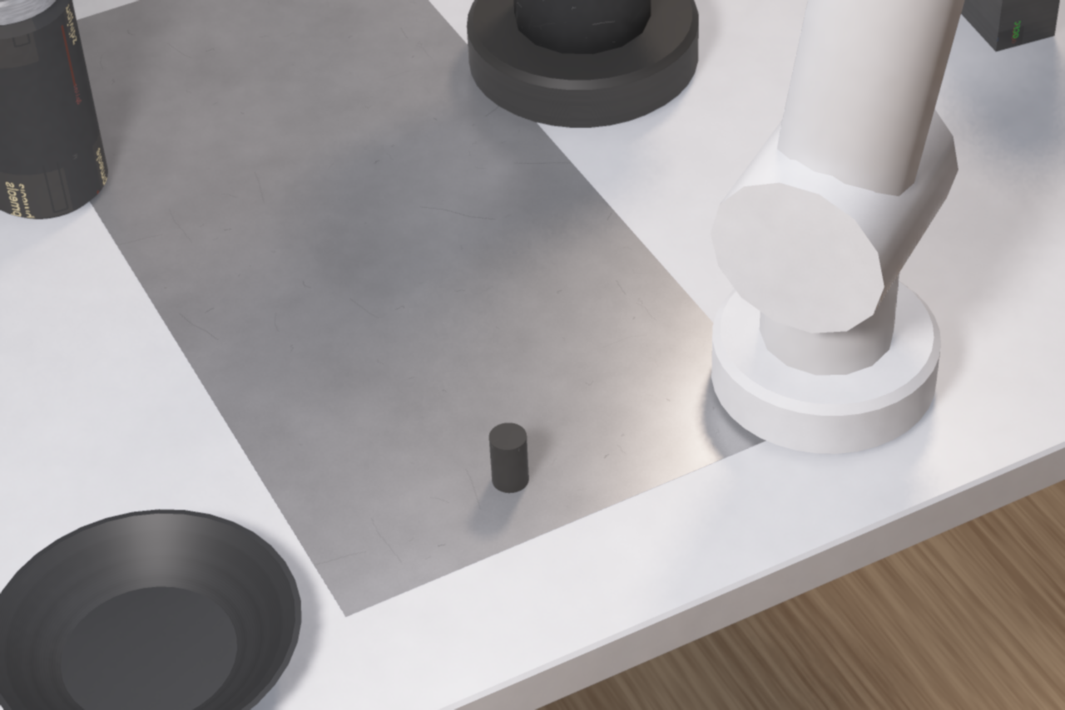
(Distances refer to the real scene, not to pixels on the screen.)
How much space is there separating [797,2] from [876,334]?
36.9cm

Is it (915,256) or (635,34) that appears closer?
(915,256)

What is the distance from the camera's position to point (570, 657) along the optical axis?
1061 mm

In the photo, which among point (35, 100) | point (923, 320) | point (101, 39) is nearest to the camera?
point (923, 320)

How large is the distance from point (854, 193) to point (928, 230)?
0.762ft

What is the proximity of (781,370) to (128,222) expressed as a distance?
0.396 m

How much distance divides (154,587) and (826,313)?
13.68 inches

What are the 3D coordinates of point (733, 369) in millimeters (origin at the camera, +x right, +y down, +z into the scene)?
(101, 7, 1145)

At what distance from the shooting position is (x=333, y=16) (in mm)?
1438

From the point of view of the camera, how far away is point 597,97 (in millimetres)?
1326

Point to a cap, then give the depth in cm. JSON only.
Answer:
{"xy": [508, 457], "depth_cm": 111.7}

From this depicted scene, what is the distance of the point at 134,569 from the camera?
1096mm

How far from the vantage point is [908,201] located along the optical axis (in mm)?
1070

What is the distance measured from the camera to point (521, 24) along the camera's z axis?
4.440 feet

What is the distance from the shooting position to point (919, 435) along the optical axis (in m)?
1.155

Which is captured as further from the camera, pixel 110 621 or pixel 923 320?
pixel 923 320

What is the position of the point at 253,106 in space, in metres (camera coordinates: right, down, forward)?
(-0.168, -0.150, 1.373)

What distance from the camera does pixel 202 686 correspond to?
1.049 m
